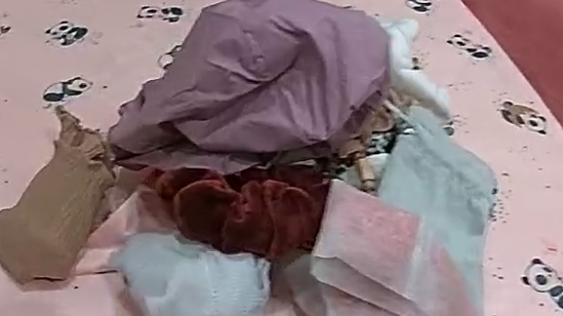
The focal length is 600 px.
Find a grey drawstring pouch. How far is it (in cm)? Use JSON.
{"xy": [445, 187], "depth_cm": 28.3}
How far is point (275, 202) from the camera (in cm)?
23.4
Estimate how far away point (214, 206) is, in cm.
23.3
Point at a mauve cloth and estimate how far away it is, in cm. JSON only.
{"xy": [260, 80], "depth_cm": 23.2}
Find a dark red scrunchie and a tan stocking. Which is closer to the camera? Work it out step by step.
Dark red scrunchie: at (250, 212), depth: about 23.0 cm
Tan stocking: at (55, 217), depth: about 27.5 cm
Comparison: 23.0 < 27.5
Closer: dark red scrunchie
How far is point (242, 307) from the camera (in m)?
0.236
